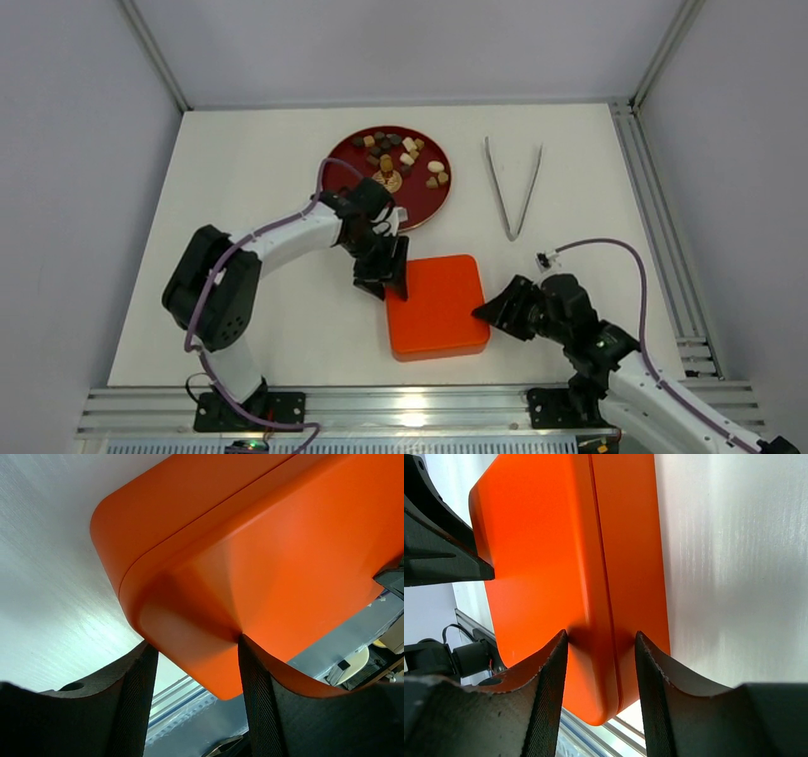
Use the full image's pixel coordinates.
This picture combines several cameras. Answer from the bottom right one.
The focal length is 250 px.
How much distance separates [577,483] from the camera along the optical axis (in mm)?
116

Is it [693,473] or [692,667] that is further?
[692,667]

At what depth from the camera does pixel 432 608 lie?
706 millimetres

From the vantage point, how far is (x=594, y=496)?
12.2cm

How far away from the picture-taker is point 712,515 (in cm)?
12.9

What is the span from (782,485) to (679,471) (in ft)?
0.171

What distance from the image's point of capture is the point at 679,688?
4.1 centimetres

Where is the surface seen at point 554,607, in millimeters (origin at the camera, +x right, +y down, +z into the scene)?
(-32, 1, 150)

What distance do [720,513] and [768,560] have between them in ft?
0.109

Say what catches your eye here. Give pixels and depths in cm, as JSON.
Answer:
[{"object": "orange box", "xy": [634, 549], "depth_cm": 14.1}]

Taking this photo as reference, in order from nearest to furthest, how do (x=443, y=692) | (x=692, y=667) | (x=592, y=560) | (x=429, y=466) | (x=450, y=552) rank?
1. (x=443, y=692)
2. (x=592, y=560)
3. (x=692, y=667)
4. (x=450, y=552)
5. (x=429, y=466)

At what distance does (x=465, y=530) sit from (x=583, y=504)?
19.2cm

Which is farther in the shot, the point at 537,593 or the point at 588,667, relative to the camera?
the point at 537,593

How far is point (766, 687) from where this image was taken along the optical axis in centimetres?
3.4

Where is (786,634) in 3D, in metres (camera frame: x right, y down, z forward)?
(0.086, 0.014, 0.117)

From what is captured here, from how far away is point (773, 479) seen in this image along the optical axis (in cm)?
10.6

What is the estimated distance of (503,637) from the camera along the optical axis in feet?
0.791

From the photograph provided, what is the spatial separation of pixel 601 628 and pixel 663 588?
0.184ft
